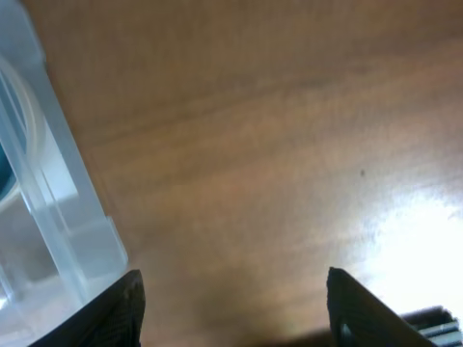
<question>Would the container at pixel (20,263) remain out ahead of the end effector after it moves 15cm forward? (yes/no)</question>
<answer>Yes.</answer>
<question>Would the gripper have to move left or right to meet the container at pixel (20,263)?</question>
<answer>Left.</answer>
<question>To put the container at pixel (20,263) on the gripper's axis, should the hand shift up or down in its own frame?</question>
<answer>Down.</answer>
